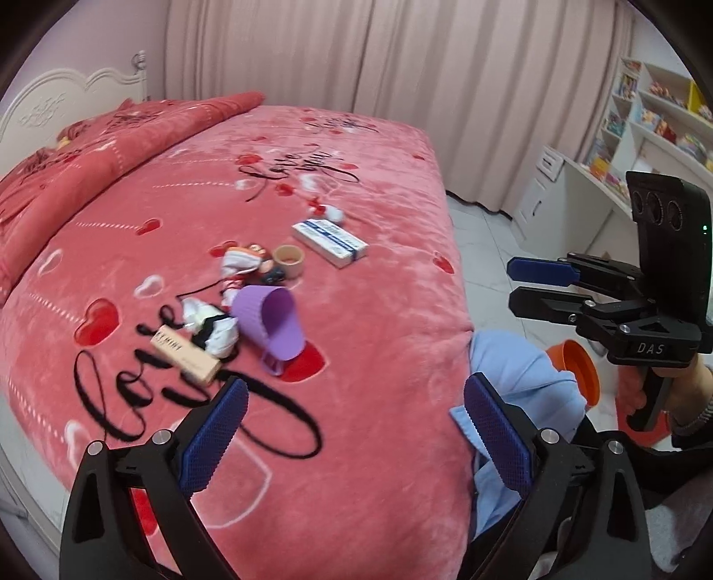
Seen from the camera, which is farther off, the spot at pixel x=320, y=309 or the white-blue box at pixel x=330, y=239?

white-blue box at pixel x=330, y=239

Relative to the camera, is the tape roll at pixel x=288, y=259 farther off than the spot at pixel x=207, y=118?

no

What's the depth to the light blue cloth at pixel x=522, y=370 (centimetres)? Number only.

30.2

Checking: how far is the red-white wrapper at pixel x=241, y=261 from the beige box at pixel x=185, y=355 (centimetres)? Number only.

13.2

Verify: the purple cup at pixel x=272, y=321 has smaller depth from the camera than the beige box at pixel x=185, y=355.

no

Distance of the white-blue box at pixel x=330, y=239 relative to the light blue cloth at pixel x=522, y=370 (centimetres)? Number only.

32.4

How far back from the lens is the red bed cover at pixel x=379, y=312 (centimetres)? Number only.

34.0

